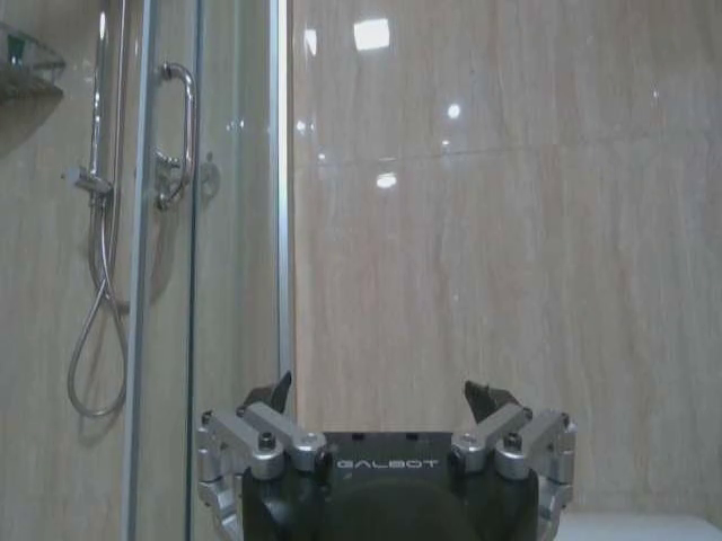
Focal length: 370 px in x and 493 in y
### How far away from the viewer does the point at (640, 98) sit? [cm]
84.9 centimeters

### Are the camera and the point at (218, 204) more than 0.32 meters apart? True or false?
true

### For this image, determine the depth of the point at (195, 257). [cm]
52.4 centimeters

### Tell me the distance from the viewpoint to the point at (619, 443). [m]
0.761 meters

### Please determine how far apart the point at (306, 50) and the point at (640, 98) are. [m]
0.821 meters

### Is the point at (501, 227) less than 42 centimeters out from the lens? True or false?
false

